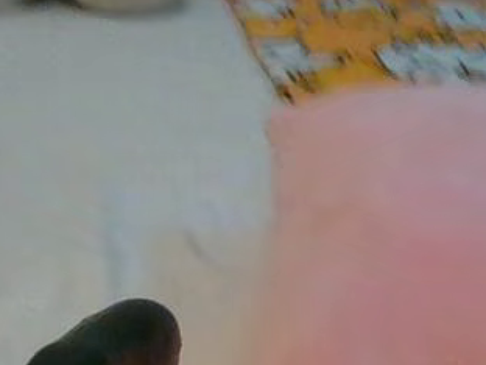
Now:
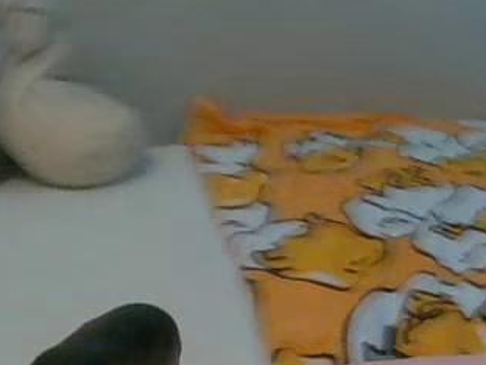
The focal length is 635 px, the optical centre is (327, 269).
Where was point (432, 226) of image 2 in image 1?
[458, 75]
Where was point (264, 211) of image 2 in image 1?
[298, 47]
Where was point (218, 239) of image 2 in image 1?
[253, 62]
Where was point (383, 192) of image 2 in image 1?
[414, 46]
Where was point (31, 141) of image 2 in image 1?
out of view
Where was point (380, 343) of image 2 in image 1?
hidden
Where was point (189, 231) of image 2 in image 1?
[225, 55]
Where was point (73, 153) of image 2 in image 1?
out of view
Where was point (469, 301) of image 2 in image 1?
hidden
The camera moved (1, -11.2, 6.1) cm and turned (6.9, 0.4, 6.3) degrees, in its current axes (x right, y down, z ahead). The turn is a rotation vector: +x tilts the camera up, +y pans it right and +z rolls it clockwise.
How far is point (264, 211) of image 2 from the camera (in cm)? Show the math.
Same point in image 1: (298, 47)
Lens distortion: small
Without the rotation = (298, 47) rotated by (-6.9, -0.4, -6.3) degrees = (275, 134)
Shift in y = 134 − 211 = -77 px
Pixels from centre = 134 − 269 = -135 px
Depth = (focal length × move down − pixels from centre × move ahead) / shift = (635 × (-11.2) − (-135) × 6.1) / (-77) = (-7112 − (-823.5)) / (-77) = -6288.5 / (-77) = 81.7 cm
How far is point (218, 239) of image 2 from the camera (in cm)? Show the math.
Same point in image 1: (253, 62)
Lens distortion: small
Without the rotation = (253, 62) rotated by (-6.9, -0.4, -6.3) degrees = (233, 153)
Shift in y = 153 − 239 = -86 px
Pixels from centre = 153 − 269 = -116 px
Depth = (focal length × move down − pixels from centre × move ahead) / shift = (635 × (-11.2) − (-116) × 6.1) / (-86) = (-7112 − (-707.6)) / (-86) = -6404.4 / (-86) = 74.5 cm
